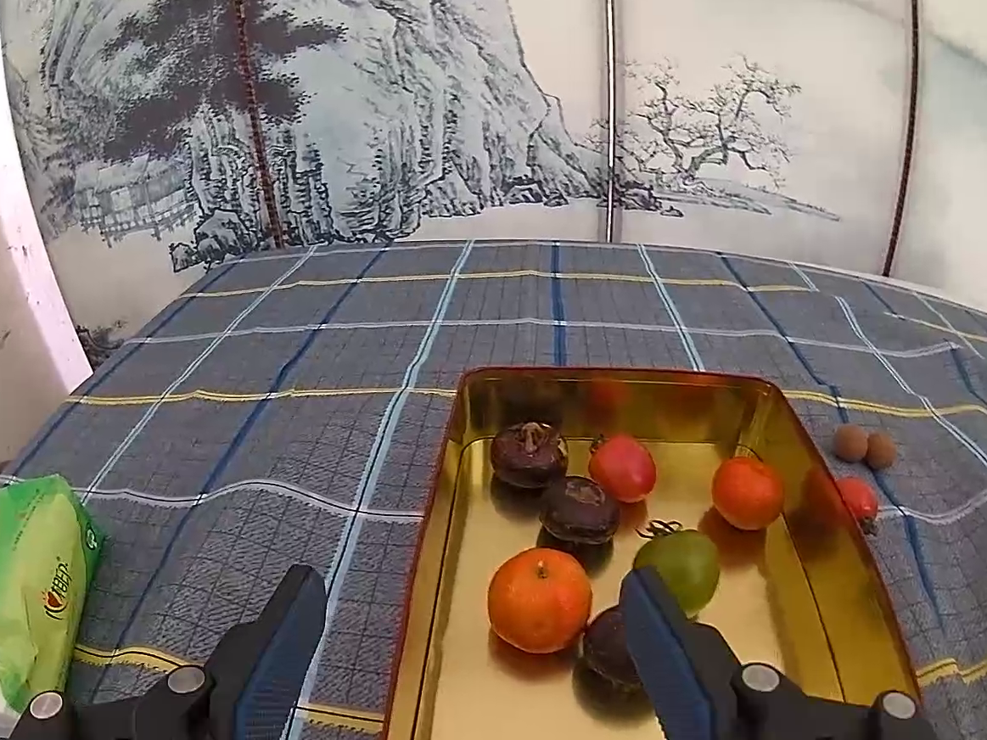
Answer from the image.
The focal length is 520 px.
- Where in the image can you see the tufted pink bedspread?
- Tufted pink bedspread not visible
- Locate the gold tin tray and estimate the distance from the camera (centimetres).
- (859, 568), 16.6 cm
